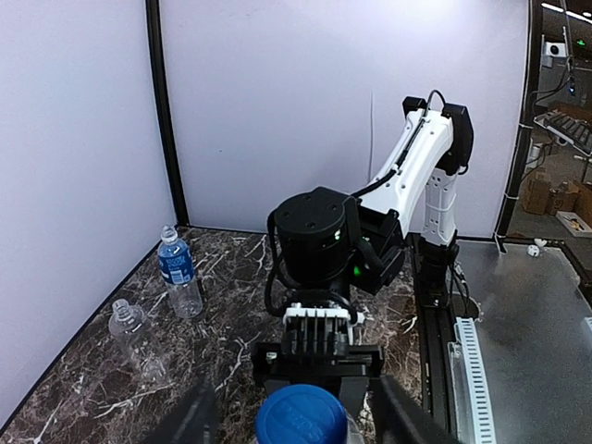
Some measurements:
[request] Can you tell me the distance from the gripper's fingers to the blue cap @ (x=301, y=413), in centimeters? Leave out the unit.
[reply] 0.8
